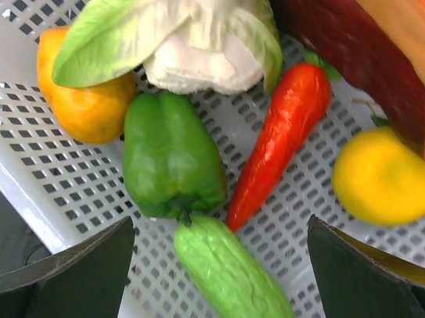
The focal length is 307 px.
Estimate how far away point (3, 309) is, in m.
0.062
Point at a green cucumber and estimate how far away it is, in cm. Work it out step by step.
Pixel: (237, 285)
Endpoints: (215, 311), (264, 269)
Size in pixels = √((264 - 215)² + (311 - 269)²) = 65 px
Real size ≈ 4.5 cm
Distance from the camera = focal length × real size / size in pixels = 307 × 4.5 / 65 = 21.3 cm
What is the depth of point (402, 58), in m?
0.161
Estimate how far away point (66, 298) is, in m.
0.086
